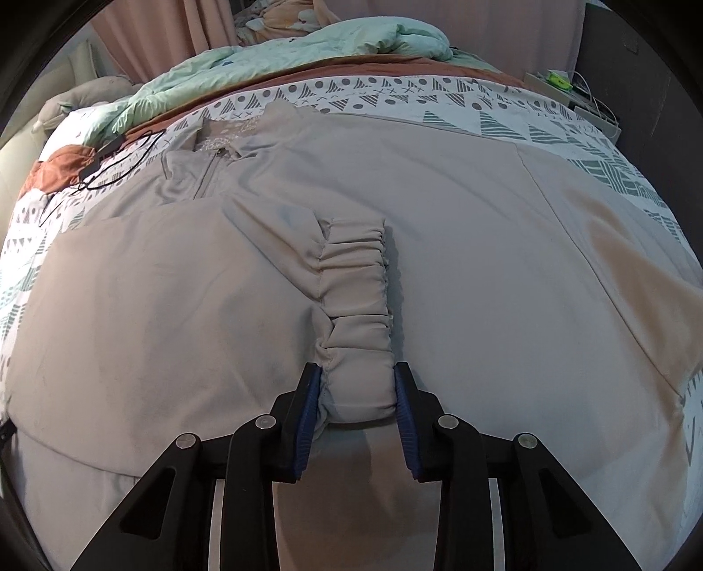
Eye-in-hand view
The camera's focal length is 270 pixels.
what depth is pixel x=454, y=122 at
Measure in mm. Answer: 275 mm
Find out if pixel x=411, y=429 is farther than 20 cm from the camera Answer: no
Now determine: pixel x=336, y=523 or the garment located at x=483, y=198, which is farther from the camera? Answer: the garment located at x=483, y=198
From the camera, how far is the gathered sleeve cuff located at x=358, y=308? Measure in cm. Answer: 12.6 cm
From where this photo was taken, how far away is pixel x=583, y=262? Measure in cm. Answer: 15.5 cm
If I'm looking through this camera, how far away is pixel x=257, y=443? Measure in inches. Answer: 2.5 in
